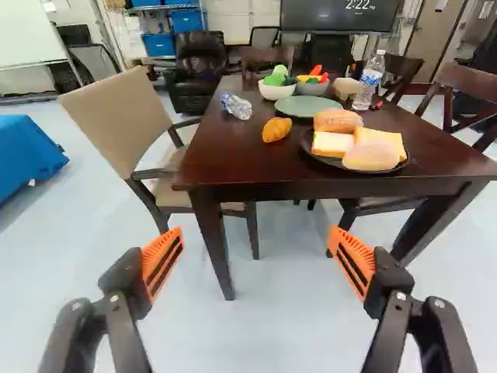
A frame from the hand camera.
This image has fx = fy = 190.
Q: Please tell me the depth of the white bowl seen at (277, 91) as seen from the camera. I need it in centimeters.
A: 75.6 cm
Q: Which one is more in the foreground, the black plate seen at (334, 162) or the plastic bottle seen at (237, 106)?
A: the black plate
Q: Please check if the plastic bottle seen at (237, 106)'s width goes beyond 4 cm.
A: yes
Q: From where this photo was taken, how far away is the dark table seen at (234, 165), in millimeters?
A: 422 mm
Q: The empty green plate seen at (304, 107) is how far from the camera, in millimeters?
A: 708 mm
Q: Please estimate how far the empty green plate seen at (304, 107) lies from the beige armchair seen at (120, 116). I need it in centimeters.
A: 66.3 cm
